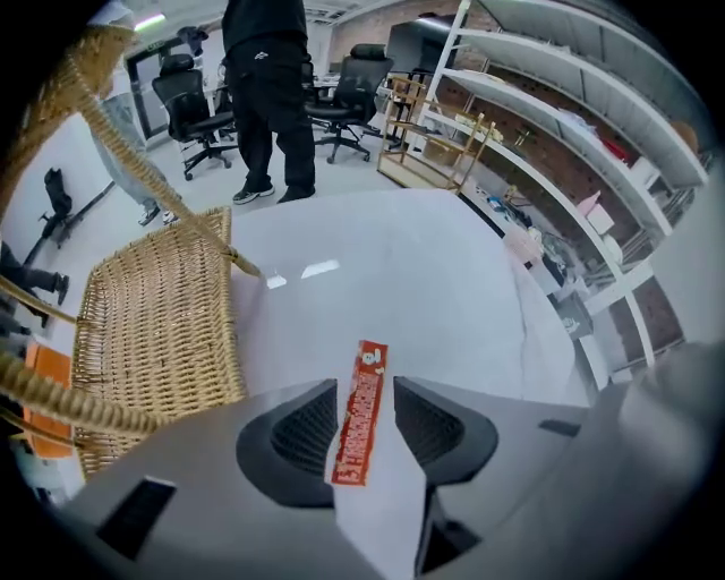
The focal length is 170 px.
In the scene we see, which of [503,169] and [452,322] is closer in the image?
[452,322]

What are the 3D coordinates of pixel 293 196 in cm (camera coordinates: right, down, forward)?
(-39.5, -53.0, 81.6)

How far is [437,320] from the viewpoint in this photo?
186 mm

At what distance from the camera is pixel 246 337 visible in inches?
5.24

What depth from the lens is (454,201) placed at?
0.352 meters

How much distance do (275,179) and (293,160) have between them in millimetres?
493

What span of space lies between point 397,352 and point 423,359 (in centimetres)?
2.9

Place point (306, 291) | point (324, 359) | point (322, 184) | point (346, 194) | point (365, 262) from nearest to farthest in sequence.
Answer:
point (324, 359)
point (306, 291)
point (365, 262)
point (346, 194)
point (322, 184)

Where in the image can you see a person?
(267, 90)

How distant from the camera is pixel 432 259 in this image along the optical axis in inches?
9.08

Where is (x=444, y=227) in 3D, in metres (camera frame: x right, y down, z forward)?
(0.140, -0.120, 0.281)

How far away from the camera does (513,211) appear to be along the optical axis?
1.100 meters

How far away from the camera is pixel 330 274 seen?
0.183 m

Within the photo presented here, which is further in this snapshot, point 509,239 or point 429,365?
point 509,239

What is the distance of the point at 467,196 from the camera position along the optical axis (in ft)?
3.762

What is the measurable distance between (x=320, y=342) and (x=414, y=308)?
0.346ft

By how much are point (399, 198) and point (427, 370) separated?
0.287m

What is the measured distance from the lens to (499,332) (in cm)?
19.7
